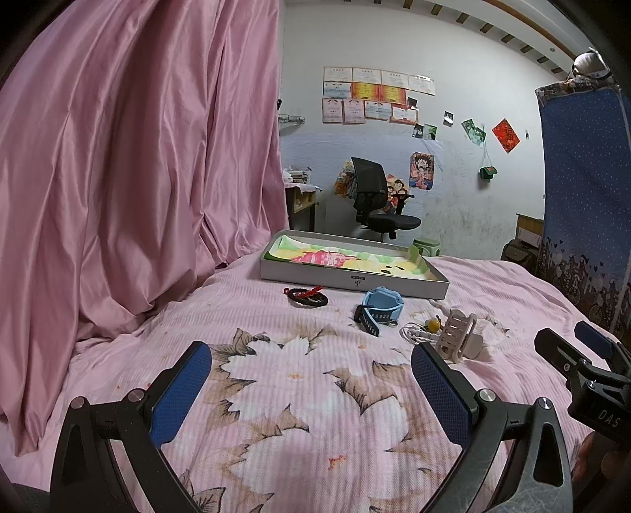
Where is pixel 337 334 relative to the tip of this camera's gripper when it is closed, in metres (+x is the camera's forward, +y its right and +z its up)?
(0.110, 0.027, -0.025)

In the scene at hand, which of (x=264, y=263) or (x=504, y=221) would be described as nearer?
(x=264, y=263)

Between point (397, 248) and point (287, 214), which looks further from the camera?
point (287, 214)

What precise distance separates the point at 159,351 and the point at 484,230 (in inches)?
112.06

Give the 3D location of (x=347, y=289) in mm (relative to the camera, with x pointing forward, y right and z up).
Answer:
(408, 60, -25)

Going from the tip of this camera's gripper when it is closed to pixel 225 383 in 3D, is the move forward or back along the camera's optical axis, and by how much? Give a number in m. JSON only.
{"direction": "forward", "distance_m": 0.044}

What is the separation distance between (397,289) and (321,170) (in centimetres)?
207.7

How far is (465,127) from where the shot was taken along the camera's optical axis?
179.9cm

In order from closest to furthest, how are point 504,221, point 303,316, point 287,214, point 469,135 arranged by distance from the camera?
point 303,316
point 287,214
point 469,135
point 504,221

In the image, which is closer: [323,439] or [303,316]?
[323,439]

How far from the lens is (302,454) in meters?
0.127

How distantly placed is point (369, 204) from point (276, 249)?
1.456 m

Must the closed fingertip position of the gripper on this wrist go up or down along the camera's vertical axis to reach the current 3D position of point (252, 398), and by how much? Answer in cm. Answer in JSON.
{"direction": "down", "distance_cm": 6.0}

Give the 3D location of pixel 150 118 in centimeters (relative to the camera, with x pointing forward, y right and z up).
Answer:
(34.2, -33.5, 32.6)

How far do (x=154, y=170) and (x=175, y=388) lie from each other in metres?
0.490

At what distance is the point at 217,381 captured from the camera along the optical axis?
6.94 inches

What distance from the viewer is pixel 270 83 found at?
1086 mm

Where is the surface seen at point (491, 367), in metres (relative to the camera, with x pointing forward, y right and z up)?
(0.201, 0.201, -0.104)

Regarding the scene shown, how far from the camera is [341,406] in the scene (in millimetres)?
162

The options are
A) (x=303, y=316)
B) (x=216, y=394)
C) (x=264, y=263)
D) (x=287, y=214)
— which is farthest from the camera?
(x=287, y=214)

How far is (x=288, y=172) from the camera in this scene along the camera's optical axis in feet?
5.984

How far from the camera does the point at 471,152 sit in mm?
1880

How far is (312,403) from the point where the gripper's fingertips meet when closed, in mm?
70

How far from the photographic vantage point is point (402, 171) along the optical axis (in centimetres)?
209.0

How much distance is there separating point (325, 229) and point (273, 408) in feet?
7.529

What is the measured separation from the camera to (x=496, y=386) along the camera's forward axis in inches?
6.84

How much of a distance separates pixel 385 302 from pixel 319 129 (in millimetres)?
2262
